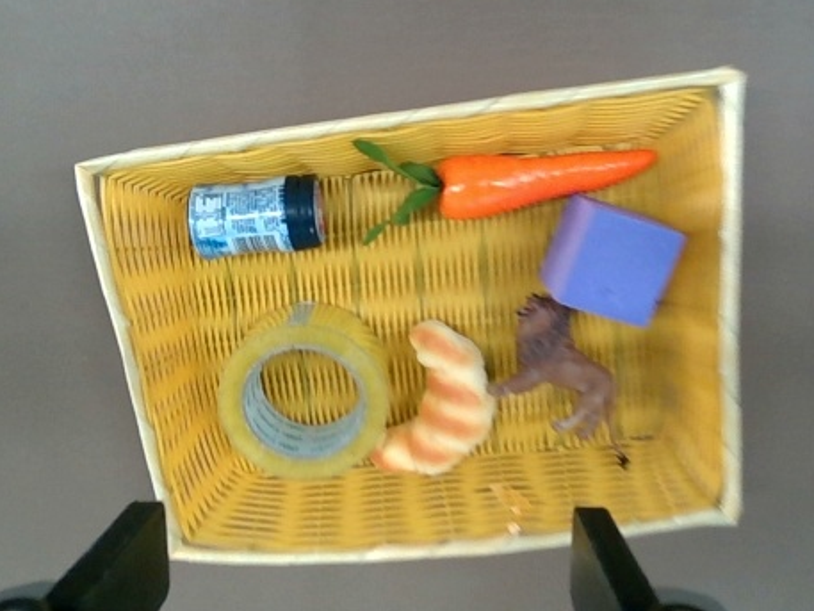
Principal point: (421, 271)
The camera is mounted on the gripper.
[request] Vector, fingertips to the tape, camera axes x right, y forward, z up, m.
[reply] (-0.080, 0.302, -0.059)
